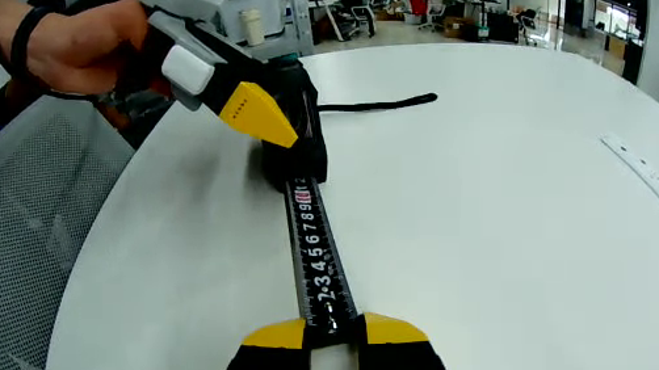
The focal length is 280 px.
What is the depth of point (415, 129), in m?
0.262
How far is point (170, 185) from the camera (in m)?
0.238
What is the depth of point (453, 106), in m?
0.296
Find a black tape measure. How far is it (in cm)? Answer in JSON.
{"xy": [326, 303], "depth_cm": 12.0}
